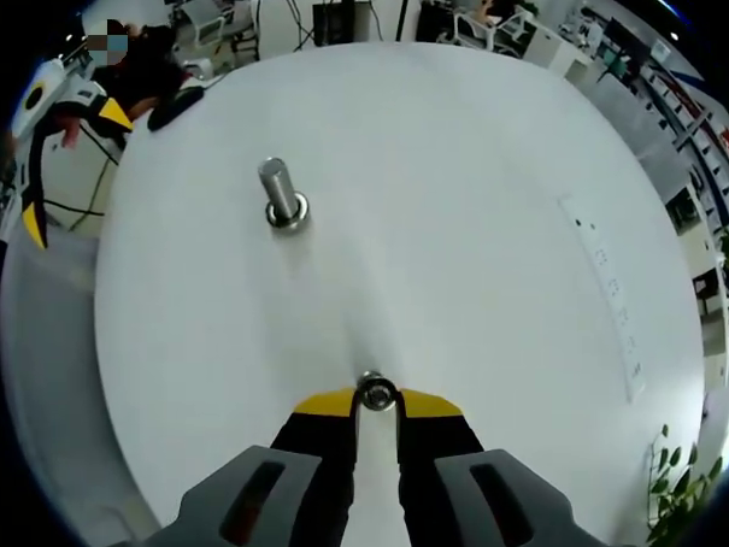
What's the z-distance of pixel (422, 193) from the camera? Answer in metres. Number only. 0.223
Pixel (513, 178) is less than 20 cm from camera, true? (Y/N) N
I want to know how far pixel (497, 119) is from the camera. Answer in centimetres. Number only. 28.0
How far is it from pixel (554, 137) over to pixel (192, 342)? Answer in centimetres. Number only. 54.3
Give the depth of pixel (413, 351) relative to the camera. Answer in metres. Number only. 0.178
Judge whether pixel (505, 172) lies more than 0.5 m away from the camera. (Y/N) N
